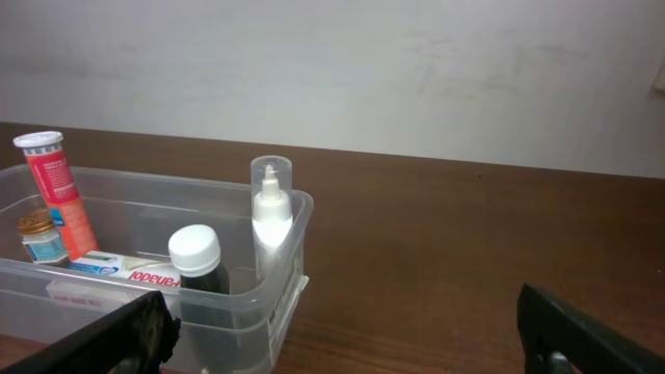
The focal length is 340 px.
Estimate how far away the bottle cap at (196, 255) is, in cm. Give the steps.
Physical span ≈ 3.3 cm
Edge pixels: (189, 227), (201, 275)
Span in pixels = √((201 - 189)² + (275 - 227)²) = 49 px
Distance from the camera = focal length · physical span / span in pixels = 340 · 3.3 / 49 = 22.9 cm
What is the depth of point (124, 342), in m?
0.070
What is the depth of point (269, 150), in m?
0.646
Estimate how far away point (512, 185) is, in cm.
53.0
